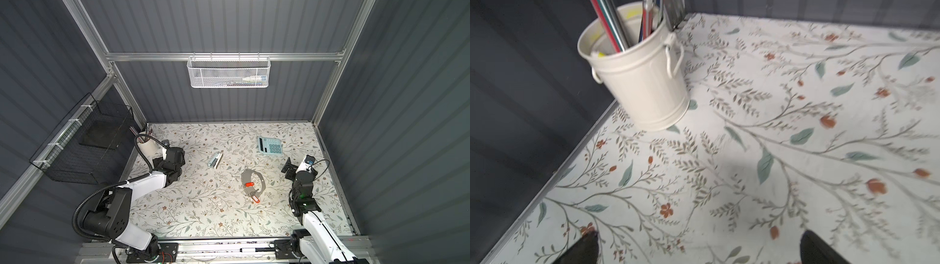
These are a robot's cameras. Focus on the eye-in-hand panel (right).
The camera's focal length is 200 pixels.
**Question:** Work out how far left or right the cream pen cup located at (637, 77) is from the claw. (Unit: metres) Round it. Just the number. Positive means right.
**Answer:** -0.06

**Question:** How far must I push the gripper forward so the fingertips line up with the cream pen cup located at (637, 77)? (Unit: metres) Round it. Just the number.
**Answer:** 0.15

